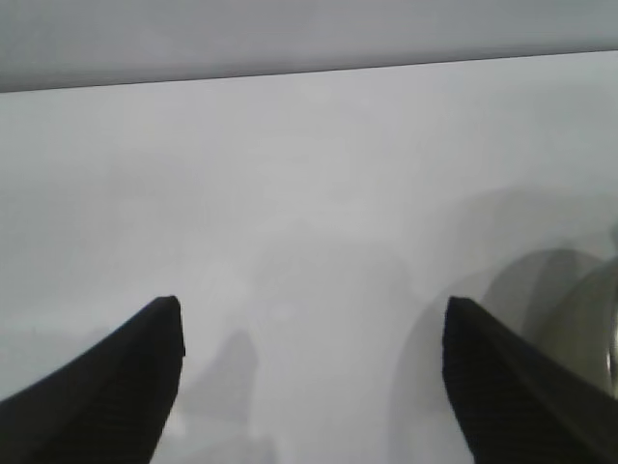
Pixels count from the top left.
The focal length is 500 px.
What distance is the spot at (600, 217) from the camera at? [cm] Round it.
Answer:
41cm from the camera.
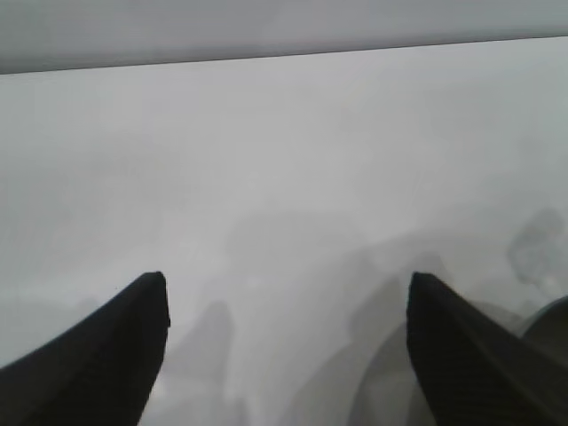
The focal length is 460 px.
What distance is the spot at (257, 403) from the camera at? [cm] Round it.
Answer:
25cm from the camera.
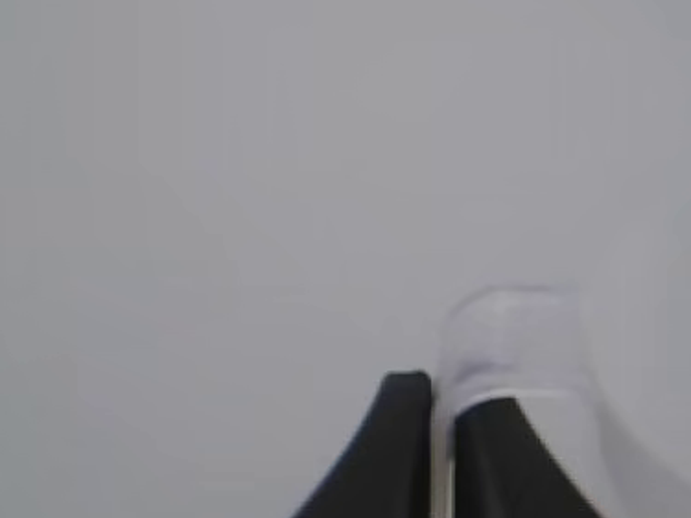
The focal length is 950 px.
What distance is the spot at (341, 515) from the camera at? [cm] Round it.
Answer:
9cm from the camera.
